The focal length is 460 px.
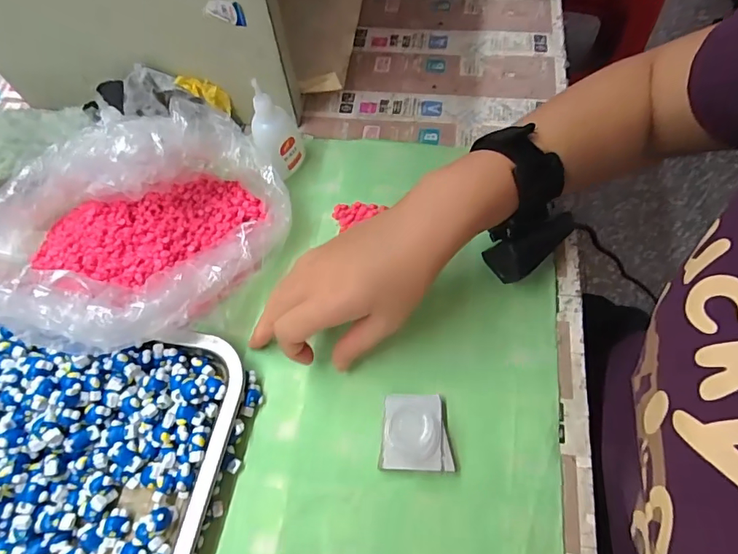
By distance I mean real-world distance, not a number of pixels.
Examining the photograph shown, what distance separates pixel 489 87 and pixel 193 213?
0.30 m

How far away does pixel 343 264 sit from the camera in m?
0.30

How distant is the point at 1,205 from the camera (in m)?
0.38

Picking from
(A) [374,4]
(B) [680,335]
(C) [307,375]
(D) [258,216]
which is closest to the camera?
(B) [680,335]

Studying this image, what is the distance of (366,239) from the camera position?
0.990 feet

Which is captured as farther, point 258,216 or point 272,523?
point 258,216

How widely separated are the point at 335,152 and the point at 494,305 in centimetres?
20.2

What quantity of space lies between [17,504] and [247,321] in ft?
0.61

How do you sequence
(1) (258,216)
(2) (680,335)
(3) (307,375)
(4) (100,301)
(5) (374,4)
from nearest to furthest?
(2) (680,335), (4) (100,301), (3) (307,375), (1) (258,216), (5) (374,4)

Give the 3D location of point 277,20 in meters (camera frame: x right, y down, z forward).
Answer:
(-0.081, -0.228, 0.414)

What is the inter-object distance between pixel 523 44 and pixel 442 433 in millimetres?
385

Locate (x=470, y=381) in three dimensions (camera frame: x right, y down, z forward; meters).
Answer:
(0.074, 0.077, 0.339)

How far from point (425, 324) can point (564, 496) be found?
0.15m

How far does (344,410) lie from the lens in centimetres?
33.3

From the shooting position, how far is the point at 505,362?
0.34 m

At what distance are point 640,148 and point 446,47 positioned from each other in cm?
23.3

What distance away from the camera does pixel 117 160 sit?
1.094 feet

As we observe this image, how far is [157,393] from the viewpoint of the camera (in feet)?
1.07

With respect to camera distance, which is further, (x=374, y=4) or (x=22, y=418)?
(x=374, y=4)

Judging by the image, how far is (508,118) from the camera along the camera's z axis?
433 millimetres

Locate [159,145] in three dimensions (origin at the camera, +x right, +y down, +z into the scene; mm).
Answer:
(-155, -97, 343)

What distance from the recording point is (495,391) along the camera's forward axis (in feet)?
1.10

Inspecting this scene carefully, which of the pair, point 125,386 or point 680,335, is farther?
point 125,386
